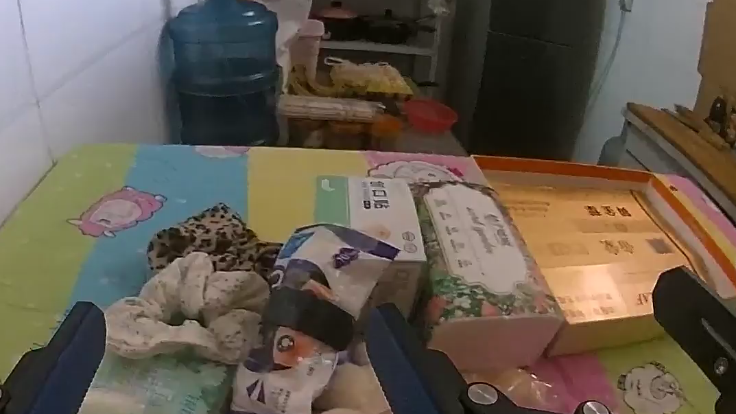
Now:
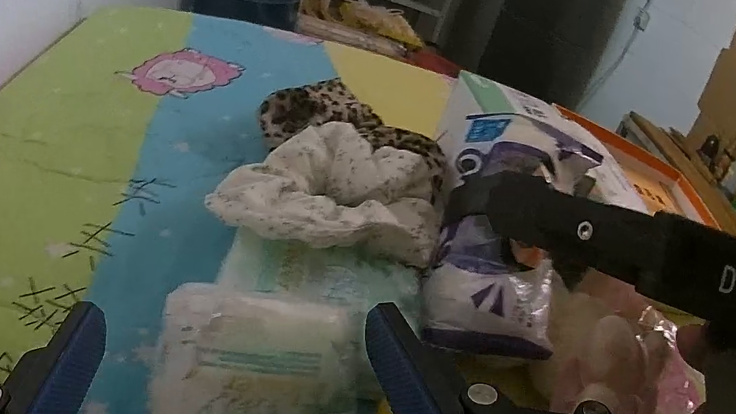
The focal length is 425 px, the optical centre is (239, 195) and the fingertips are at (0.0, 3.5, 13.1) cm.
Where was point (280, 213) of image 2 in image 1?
[115, 337]
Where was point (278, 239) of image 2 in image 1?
[114, 355]
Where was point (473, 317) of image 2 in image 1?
[250, 403]
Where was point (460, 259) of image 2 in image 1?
[246, 360]
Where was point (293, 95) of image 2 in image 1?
[169, 234]
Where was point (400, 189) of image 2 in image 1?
[224, 306]
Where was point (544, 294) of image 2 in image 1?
[310, 382]
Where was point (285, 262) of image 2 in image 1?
[125, 367]
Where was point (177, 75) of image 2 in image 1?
[112, 216]
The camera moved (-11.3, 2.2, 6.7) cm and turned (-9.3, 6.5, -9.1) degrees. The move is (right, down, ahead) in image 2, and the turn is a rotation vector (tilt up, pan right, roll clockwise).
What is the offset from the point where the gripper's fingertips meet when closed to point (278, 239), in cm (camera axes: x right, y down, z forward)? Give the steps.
Same point in image 1: (114, 355)
Lens distortion: too large to triangulate
Estimated depth ≈ 13.9 cm
Right of the camera = (x - centre x) · depth / focal length = (278 - 239) · 13.9 / 425 = 1.3 cm
Down from the camera = (y - centre y) · depth / focal length = (239 - 195) · 13.9 / 425 = 1.4 cm
From the fingertips = (right, down, depth) - fingertips = (1.3, 1.4, 13.9) - (0.0, 3.5, 13.1) = (1.3, -2.1, 0.8) cm
Between the fingers? maybe
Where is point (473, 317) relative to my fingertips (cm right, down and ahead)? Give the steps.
Same point in image 1: (250, 403)
Lens distortion: too large to triangulate
Estimated depth ≈ 12.9 cm
Right of the camera ≈ 8.3 cm
Down from the camera ≈ 4.3 cm
From the fingertips = (right, down, depth) - fingertips = (8.3, 4.3, 12.9) - (0.0, 3.5, 13.1) = (8.3, 0.8, -0.2) cm
Between the fingers? no
